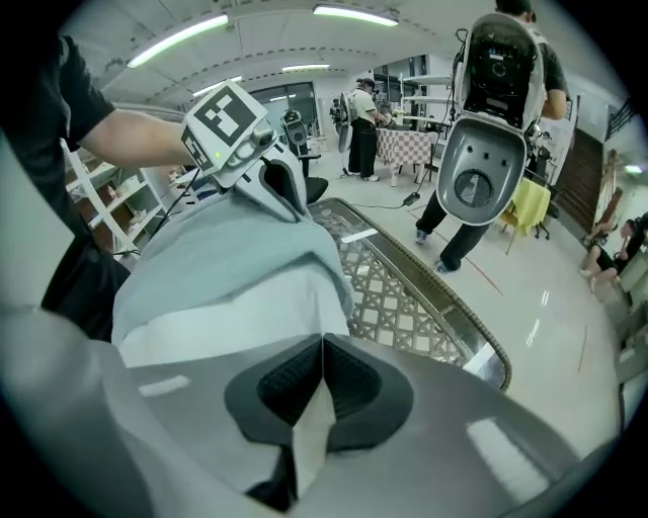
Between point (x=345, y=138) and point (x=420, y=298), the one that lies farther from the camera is point (x=345, y=138).
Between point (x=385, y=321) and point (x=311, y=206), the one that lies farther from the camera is point (x=311, y=206).
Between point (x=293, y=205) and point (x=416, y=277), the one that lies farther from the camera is point (x=416, y=277).
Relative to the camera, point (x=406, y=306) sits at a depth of 0.23 metres.
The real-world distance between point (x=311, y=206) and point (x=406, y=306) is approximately 0.40 metres.
